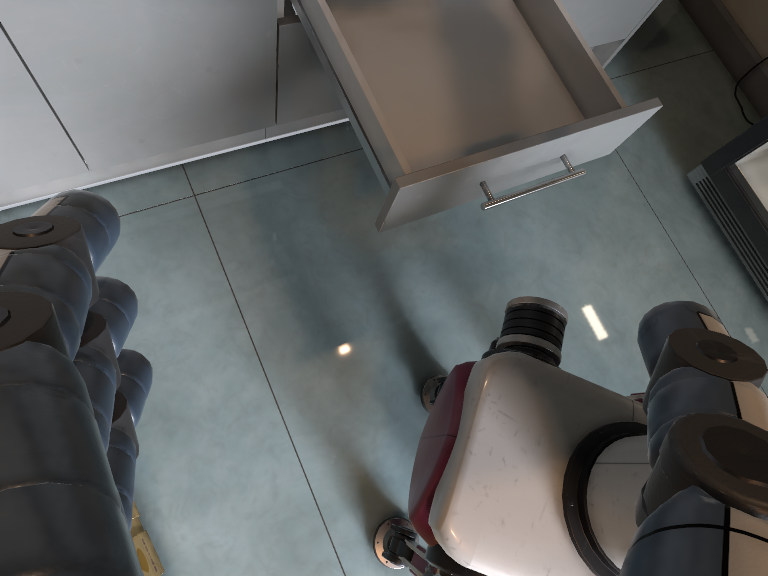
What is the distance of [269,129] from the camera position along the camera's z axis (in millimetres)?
1260

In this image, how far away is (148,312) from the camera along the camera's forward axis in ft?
3.626

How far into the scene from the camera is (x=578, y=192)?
4.797 ft

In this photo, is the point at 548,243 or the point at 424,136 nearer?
the point at 424,136

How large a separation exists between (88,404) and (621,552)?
24.14 inches

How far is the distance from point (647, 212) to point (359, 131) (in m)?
1.075

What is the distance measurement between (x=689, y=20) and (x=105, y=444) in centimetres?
229.3

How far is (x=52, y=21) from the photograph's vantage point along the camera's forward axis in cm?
70.3

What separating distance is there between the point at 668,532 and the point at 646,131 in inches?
70.62

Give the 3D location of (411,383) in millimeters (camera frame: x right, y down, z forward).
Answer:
(64, 222, 1179)

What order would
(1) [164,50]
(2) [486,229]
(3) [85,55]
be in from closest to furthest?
(3) [85,55] < (1) [164,50] < (2) [486,229]

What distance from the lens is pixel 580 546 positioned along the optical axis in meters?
0.578

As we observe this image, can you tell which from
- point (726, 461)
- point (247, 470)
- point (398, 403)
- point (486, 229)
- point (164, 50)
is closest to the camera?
point (726, 461)

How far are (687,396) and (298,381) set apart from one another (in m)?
1.073

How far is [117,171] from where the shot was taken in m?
1.159

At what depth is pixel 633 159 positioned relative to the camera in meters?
1.548

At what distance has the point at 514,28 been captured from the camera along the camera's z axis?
0.952 m

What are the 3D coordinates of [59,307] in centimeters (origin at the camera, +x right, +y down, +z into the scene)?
(-5.1, 0.3, 8.0)

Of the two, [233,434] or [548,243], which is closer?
[233,434]

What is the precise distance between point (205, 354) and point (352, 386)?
0.329 meters

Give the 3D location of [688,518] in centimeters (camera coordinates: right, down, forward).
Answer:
(4.4, 3.3, 7.4)

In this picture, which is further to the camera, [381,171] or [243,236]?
[243,236]

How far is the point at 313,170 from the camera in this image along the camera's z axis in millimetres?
1302
